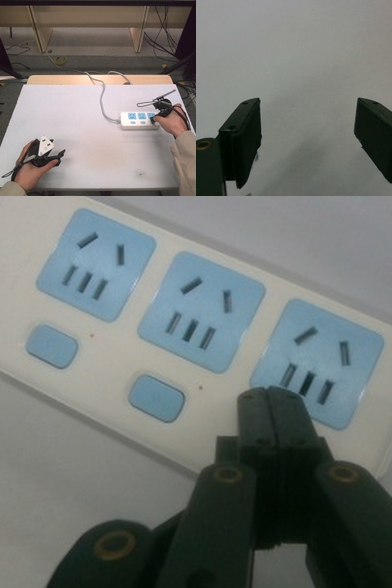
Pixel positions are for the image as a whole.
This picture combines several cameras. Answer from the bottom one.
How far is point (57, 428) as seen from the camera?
15.4 cm

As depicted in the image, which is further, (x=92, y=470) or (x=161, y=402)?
(x=92, y=470)

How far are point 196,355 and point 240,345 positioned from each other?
1.5cm

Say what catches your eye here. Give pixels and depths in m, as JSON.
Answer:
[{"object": "power strip", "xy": [92, 319], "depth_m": 0.125}]

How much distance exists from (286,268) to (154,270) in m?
0.06

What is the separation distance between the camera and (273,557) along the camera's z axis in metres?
0.13

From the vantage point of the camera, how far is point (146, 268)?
124 millimetres

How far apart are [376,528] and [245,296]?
83 mm

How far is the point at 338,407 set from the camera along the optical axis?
0.11m

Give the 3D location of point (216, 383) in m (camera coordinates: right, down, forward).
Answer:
(0.007, -0.003, 0.114)

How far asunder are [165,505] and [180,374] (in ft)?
0.18

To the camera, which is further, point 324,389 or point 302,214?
point 302,214

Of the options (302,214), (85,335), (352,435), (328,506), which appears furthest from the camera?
(302,214)

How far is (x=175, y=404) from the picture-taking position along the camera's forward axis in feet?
0.38

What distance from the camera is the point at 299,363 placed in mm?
110

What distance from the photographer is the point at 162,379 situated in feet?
0.39

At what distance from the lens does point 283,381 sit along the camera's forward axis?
110 millimetres

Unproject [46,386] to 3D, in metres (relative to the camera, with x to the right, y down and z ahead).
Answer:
(-0.050, -0.002, 0.126)
